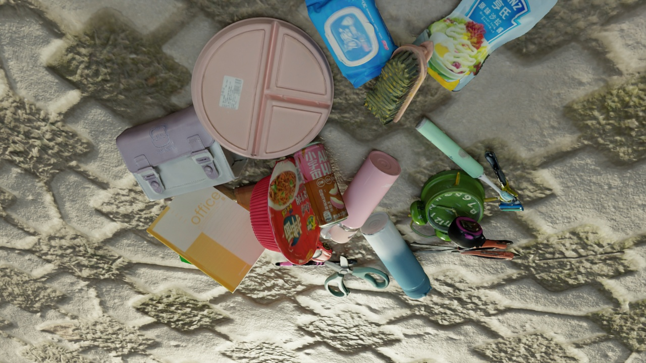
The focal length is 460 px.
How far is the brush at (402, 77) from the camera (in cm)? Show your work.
Edges: (430, 40), (380, 122)
Real size across the view ≈ 14.3 cm
Apparent size = √((430 − 380)² + (122 − 40)²) = 96 px
Depth = focal length × real size / apparent size = 460 × 14.3 / 96 = 68.5 cm
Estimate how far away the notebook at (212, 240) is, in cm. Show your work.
Edges: (170, 201), (255, 262)
Real size across the view ≈ 20.1 cm
Apparent size = √((255 − 170)² + (262 − 201)²) = 105 px
Depth = focal length × real size / apparent size = 460 × 20.1 / 105 = 88.1 cm
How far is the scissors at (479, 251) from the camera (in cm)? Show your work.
Edges: (410, 246), (518, 253)
Real size across the view ≈ 21.3 cm
Apparent size = √((518 − 410)² + (253 − 246)²) = 108 px
Depth = focal length × real size / apparent size = 460 × 21.3 / 108 = 90.7 cm
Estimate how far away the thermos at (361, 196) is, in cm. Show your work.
Edges: (390, 155), (334, 241)
Real size across the view ≈ 19.2 cm
Apparent size = √((390 − 334)² + (241 − 155)²) = 103 px
Depth = focal length × real size / apparent size = 460 × 19.2 / 103 = 85.7 cm
